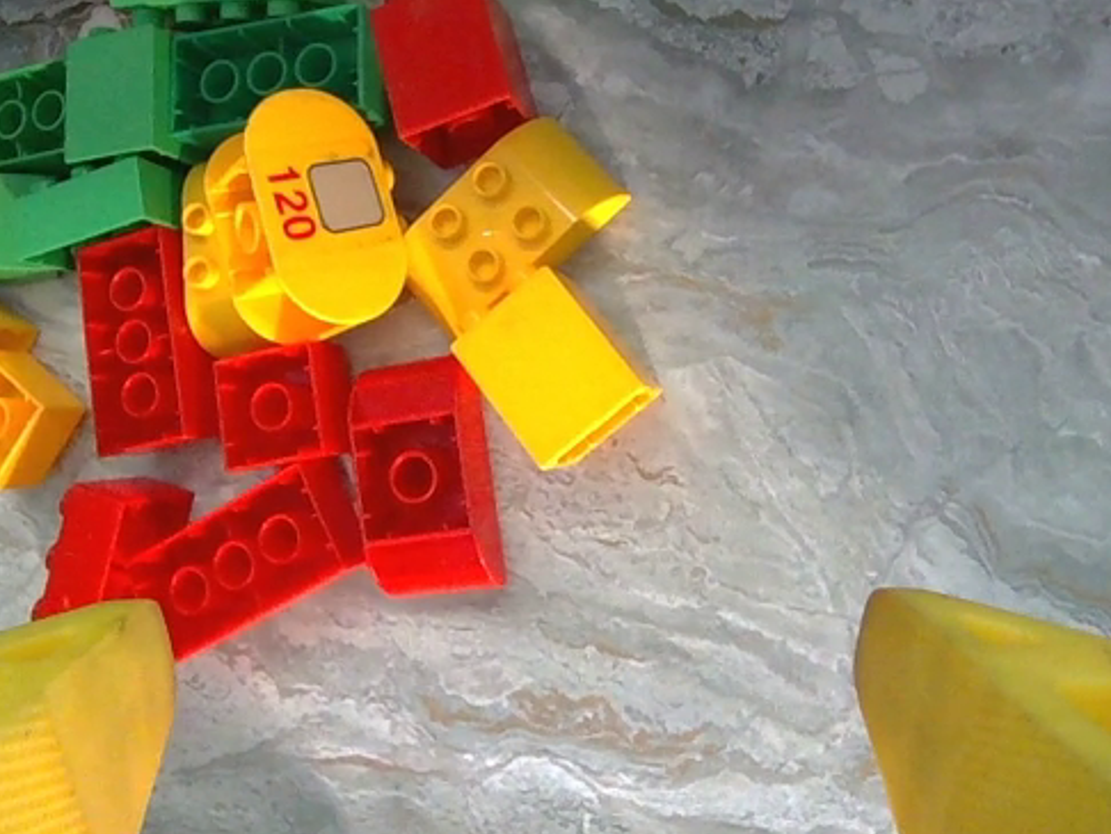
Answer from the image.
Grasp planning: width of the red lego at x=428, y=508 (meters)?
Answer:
0.034
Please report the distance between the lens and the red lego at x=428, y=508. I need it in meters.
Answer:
0.229
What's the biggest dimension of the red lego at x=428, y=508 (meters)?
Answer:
0.059
